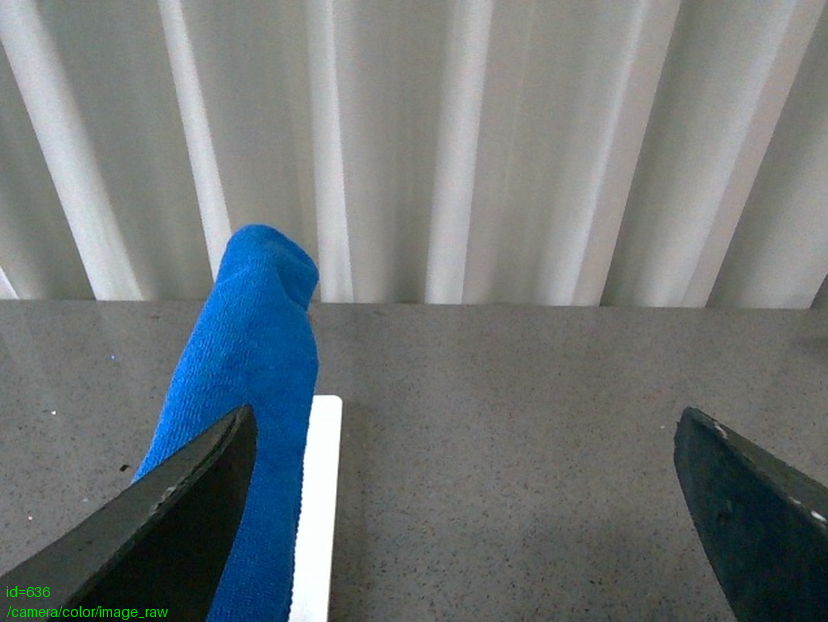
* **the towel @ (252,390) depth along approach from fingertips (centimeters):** 7.7
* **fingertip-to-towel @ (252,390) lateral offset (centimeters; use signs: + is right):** -6.9
